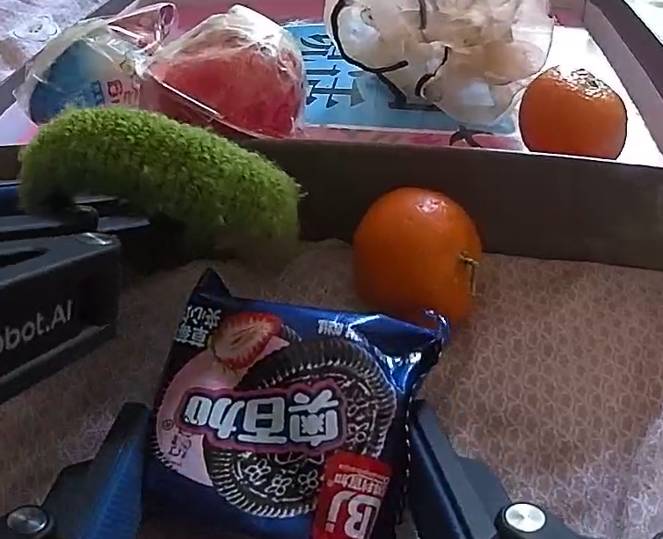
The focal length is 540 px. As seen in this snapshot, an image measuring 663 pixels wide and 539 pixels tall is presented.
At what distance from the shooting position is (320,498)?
0.097 meters

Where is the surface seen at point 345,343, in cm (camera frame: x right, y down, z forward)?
(0.3, 1.5, 11.2)

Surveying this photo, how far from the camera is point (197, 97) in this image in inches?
5.62

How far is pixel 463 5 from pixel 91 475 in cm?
16.2

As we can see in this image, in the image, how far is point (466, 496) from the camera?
82 mm

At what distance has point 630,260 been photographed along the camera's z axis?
15.5 centimetres

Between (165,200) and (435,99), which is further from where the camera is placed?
(435,99)

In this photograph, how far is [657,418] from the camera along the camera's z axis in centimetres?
11.9

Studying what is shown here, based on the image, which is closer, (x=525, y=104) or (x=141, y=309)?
(x=141, y=309)

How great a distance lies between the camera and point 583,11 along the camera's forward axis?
285 millimetres

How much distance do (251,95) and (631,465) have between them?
14.4cm

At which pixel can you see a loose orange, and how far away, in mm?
[417,250], 130 mm

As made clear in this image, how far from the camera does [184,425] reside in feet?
0.353

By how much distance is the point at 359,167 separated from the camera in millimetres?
149

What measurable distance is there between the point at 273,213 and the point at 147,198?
0.028m

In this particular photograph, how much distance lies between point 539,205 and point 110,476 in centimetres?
13.0

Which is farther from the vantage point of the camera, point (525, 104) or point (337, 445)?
point (525, 104)

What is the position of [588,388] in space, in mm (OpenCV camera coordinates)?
(68, 30, 127)

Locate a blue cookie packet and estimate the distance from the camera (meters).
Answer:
(283, 425), 0.105 meters
